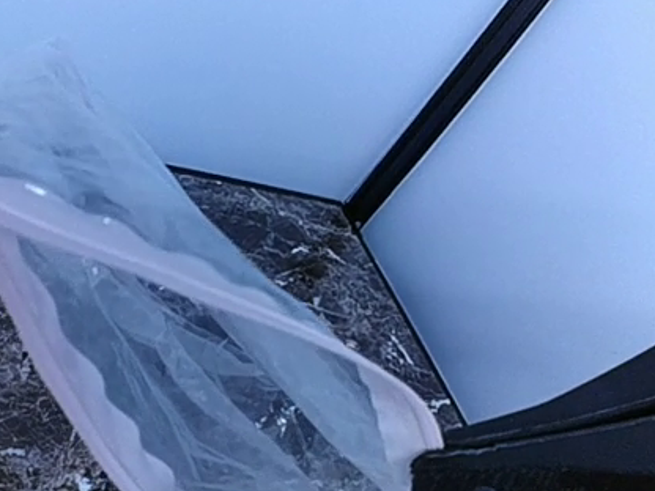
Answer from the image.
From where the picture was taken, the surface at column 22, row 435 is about 10.8 inches away.
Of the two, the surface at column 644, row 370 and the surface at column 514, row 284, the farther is the surface at column 514, row 284.
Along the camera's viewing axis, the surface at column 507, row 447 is 4.6 inches out.
